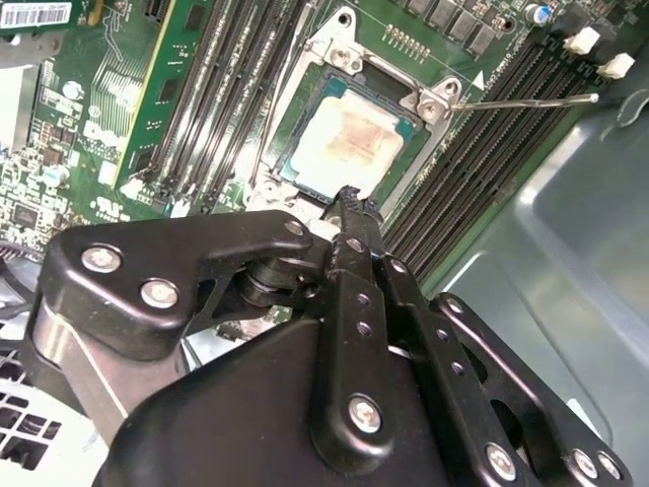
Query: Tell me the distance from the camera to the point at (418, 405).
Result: 7.9 cm
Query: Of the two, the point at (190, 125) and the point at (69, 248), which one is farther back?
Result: The point at (190, 125)
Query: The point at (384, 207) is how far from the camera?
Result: 21.1 cm
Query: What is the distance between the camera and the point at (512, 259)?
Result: 19.5 cm
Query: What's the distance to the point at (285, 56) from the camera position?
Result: 17.2 cm
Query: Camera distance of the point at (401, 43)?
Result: 17.0 cm
